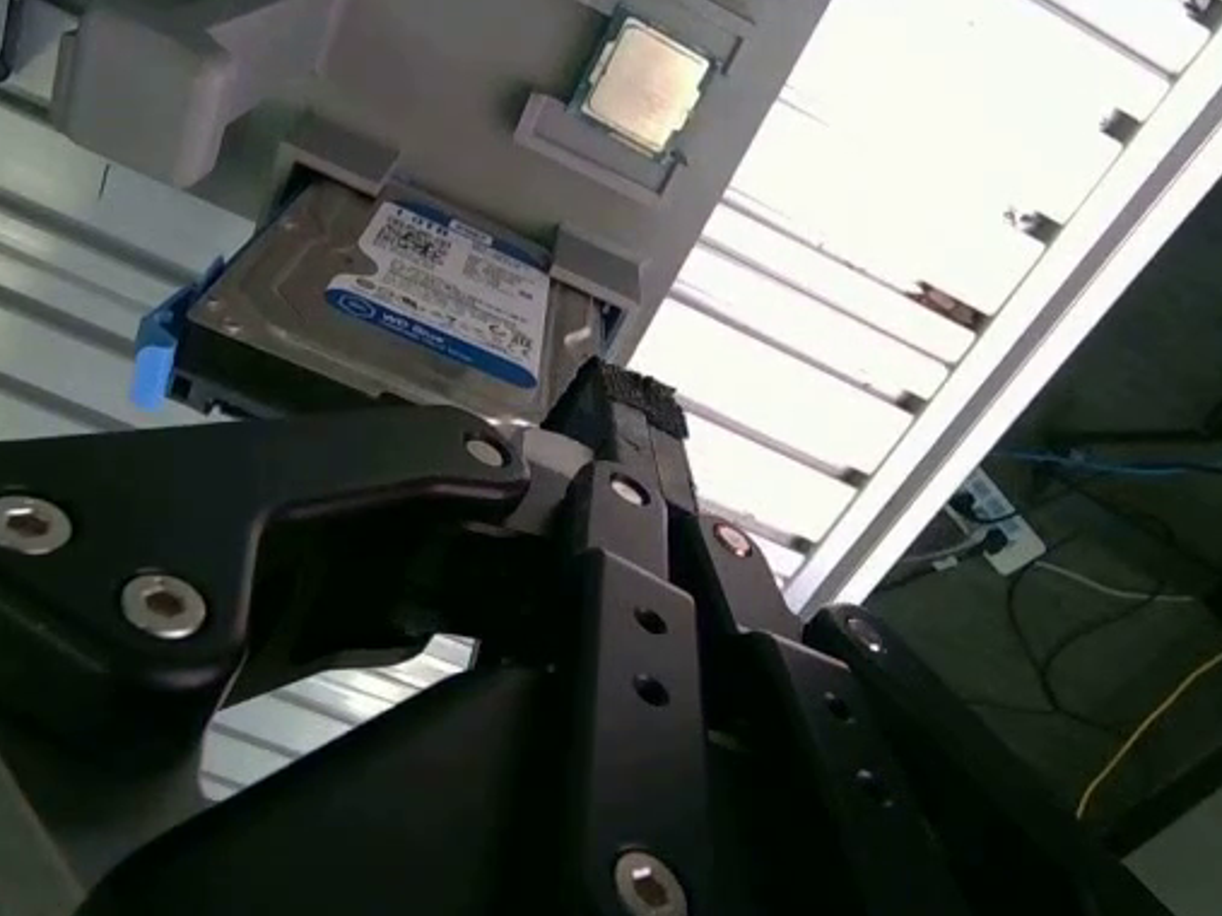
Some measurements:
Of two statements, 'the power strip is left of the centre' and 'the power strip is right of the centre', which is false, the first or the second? the first
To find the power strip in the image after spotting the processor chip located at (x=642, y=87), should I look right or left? right
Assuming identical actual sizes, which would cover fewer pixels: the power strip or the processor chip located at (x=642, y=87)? the power strip
